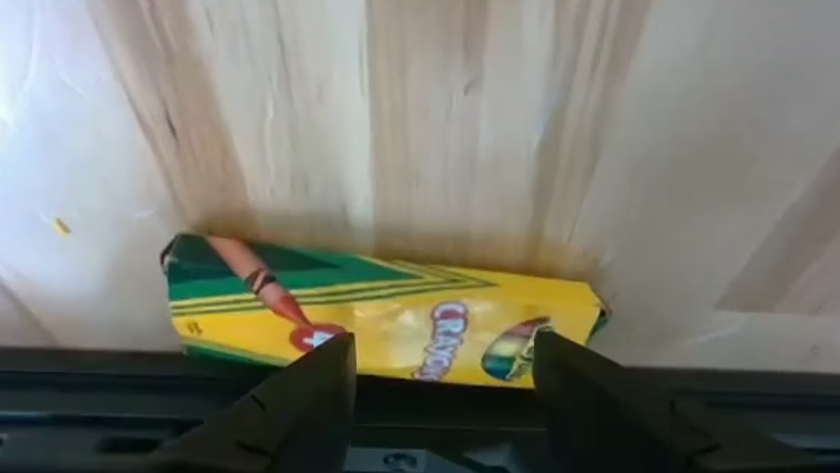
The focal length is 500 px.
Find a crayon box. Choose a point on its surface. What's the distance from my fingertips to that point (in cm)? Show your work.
Where the fingertips would meet: at (449, 349), depth ≈ 11.0 cm
Crayon box: at (386, 314), depth ≈ 11.3 cm
Ahead = object depth - fingertip depth = 11.3 - 11.0 = 0.3 cm
Right of the fingertips ≈ -1.4 cm
Down from the fingertips ≈ -0.7 cm
Total distance = √(ahead² + right² + down²) = √(0.3² + (-1.4)² + (-0.7)²) = 1.6 cm
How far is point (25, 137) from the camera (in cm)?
9.3
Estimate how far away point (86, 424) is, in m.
0.13
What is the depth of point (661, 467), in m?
0.06
